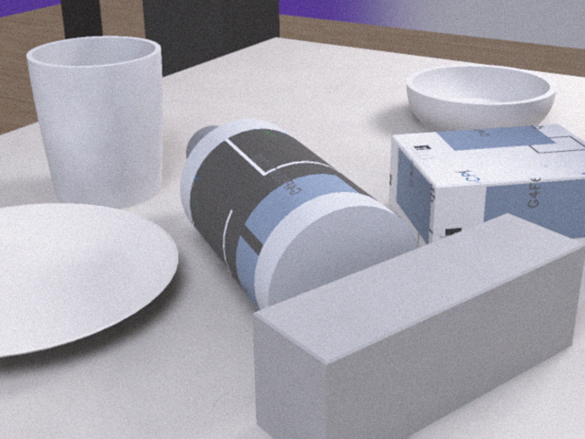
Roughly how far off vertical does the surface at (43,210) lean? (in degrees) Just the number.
55
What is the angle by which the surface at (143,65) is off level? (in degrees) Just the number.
89
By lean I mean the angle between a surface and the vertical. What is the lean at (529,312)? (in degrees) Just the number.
0
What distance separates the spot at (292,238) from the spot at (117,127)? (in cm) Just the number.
19
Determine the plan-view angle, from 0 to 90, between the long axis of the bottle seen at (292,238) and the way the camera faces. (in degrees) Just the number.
23
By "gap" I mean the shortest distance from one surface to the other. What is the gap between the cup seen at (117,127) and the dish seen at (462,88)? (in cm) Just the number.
19
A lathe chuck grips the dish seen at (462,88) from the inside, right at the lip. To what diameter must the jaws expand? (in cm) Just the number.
10
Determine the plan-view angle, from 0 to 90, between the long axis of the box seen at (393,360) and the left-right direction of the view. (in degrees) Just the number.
38
